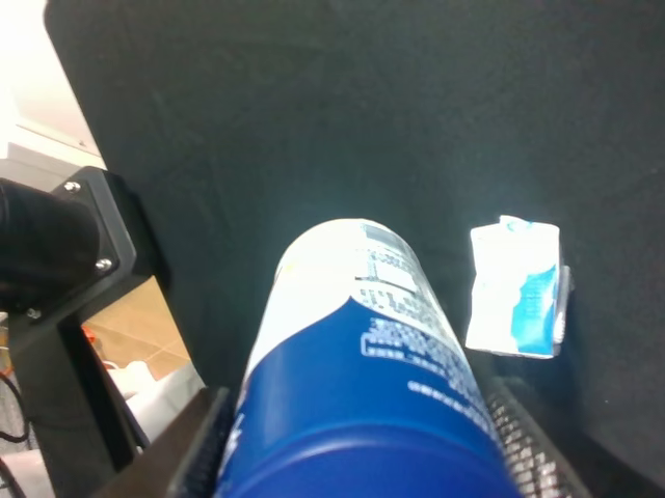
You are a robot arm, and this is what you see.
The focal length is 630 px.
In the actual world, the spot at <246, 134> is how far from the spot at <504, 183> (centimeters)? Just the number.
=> 20.0
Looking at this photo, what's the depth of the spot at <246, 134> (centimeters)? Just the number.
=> 49.3
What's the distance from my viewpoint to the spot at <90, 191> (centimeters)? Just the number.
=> 47.9
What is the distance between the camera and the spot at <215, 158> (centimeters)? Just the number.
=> 49.9
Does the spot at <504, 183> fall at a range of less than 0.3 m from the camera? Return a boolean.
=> False
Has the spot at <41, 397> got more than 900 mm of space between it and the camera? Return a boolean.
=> False
